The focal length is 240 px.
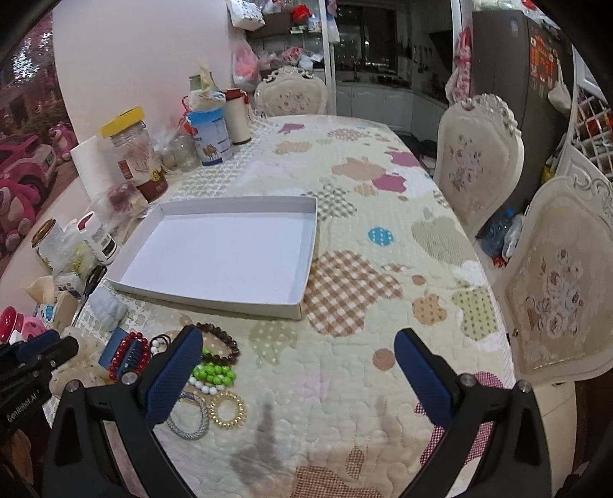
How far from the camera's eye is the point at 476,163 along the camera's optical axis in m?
0.573

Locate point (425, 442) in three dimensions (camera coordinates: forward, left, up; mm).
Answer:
(155, -131, -181)

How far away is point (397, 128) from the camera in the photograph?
2.725 meters

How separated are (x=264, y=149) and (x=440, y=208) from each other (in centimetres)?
50.9

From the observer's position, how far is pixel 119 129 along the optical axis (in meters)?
0.353

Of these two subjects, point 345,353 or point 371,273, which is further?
point 371,273

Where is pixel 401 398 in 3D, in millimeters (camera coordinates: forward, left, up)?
(193, -108, -140)

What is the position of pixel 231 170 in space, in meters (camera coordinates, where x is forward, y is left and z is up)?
(0.557, 0.165, 0.237)

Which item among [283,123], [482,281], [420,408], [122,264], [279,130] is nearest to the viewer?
[420,408]

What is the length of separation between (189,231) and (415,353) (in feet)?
1.353

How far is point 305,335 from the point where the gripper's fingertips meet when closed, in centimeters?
13.4

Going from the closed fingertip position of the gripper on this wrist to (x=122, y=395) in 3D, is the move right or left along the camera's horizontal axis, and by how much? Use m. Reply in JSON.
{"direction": "left", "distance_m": 0.058}

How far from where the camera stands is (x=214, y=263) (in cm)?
33.9

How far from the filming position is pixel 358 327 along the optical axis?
0.255m

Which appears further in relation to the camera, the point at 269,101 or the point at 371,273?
the point at 269,101

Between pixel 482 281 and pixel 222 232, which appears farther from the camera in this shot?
pixel 222 232

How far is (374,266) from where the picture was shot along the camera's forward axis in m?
0.311

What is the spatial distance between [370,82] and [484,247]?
113.90 inches

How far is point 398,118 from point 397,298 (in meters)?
3.400

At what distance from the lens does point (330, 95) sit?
138.5 cm

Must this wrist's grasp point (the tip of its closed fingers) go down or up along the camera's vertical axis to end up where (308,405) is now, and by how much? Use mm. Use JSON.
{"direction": "down", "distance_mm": 106}

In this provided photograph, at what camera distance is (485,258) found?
48.91 inches

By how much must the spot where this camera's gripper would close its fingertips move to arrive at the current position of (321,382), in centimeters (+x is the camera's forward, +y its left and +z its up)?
(8.8, -2.5, -8.7)

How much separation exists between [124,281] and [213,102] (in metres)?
0.465

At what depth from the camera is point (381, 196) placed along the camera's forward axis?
1.391ft

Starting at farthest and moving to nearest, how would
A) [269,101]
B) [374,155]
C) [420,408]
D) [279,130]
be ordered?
[269,101] → [279,130] → [374,155] → [420,408]

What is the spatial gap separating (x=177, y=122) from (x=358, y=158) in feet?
2.318
